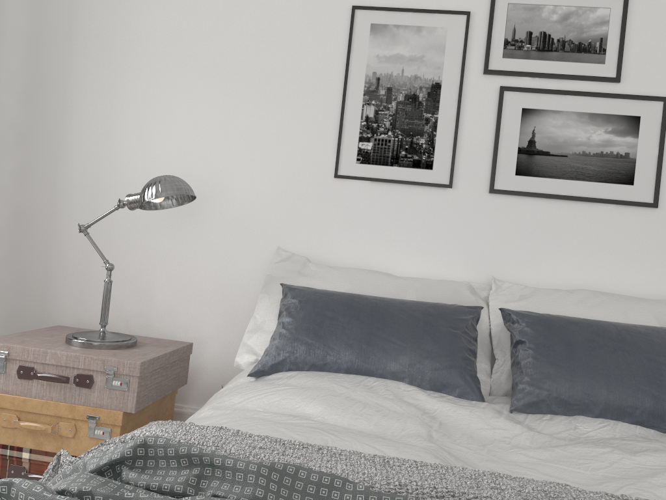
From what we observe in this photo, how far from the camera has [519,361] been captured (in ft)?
6.68

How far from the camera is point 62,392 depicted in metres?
2.10

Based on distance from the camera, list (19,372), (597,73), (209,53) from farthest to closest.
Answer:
(209,53)
(597,73)
(19,372)

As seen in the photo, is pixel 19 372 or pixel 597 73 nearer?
pixel 19 372

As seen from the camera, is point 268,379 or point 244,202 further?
point 244,202

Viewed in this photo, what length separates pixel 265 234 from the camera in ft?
9.00

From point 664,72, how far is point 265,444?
93.1 inches

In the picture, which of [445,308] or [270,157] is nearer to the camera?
[445,308]

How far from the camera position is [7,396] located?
2119mm

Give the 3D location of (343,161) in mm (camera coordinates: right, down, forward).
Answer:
(47, -415, 2697)

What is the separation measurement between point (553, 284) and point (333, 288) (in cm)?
100

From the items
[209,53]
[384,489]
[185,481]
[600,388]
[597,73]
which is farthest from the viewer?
[209,53]

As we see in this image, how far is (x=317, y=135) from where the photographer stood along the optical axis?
272cm

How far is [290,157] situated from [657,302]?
5.55 ft

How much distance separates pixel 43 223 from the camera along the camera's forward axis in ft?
9.47

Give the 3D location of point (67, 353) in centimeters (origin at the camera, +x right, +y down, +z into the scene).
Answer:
(-96, 37, 209)

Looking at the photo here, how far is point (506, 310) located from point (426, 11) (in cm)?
142

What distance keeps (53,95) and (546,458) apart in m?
2.74

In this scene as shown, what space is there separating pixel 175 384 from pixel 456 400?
3.91ft

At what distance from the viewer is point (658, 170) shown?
251 centimetres

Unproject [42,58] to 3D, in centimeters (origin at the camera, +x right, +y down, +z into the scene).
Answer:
(-146, -97, 291)

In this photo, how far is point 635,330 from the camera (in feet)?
6.80

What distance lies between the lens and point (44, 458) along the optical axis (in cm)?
210
